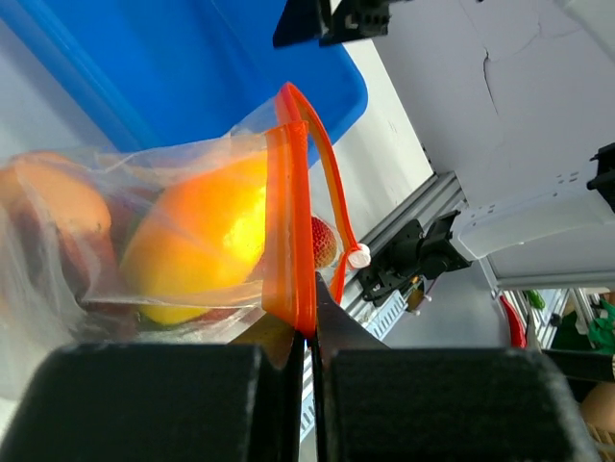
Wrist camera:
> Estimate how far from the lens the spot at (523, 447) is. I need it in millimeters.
29 mm
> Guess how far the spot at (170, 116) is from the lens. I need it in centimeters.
45.3 cm
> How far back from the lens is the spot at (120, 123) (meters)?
0.306 m
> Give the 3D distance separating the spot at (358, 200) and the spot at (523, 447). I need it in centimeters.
61.8 cm
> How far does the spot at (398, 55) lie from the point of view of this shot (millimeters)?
786 mm
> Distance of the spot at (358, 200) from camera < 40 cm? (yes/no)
No
